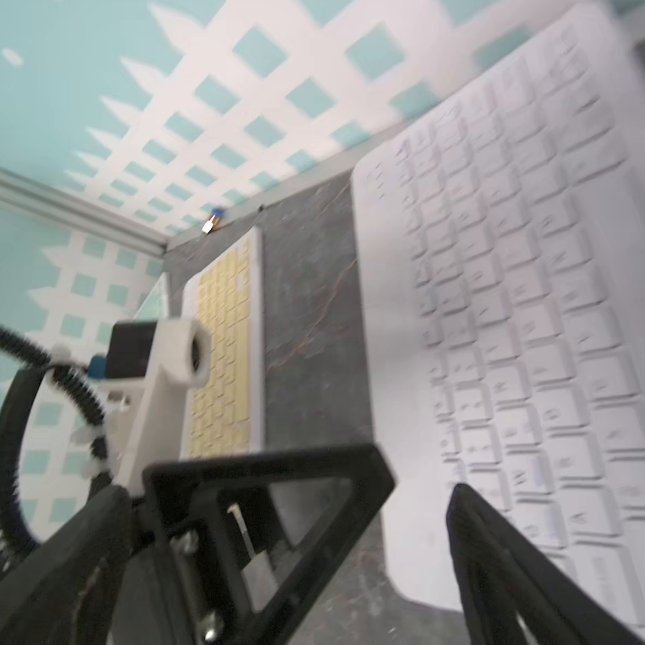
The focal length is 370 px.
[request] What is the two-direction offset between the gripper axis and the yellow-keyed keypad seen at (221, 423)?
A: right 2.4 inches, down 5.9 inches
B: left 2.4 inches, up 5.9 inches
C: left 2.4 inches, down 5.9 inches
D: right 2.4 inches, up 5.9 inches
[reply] C
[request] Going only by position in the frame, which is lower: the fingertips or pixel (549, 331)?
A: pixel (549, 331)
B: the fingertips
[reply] B
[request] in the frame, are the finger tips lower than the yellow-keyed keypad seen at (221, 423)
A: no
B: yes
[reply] B
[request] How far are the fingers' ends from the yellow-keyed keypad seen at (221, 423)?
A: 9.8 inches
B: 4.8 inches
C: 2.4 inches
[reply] A
